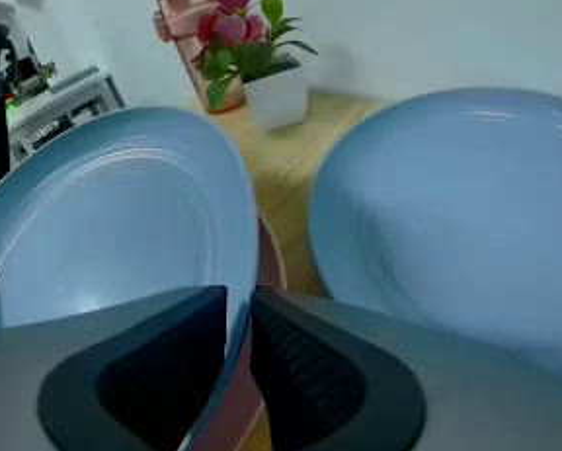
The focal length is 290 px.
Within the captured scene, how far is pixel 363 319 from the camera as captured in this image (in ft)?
0.309

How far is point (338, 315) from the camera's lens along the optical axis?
0.315 feet

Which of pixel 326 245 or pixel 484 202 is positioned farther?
pixel 484 202

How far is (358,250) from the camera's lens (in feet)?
0.563

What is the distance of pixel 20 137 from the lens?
867mm

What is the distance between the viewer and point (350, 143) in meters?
0.218

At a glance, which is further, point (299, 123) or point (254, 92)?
point (299, 123)

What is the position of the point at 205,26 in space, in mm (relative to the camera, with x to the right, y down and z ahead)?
(-69, -186, 227)

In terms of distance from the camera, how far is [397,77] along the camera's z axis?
272mm

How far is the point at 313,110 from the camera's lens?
0.325m

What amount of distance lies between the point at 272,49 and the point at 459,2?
0.565 ft

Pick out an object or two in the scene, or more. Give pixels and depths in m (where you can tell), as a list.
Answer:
- large plate (102, 223): 0.168 m
- smaller blue plate (514, 223)

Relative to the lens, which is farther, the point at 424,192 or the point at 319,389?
the point at 424,192

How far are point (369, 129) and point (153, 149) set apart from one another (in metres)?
0.167

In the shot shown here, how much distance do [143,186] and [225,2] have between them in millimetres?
194

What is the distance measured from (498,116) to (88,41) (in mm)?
1459

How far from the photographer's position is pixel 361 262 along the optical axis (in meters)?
0.166

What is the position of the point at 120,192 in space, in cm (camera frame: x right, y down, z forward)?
(-10.3, -1.7, 17.0)
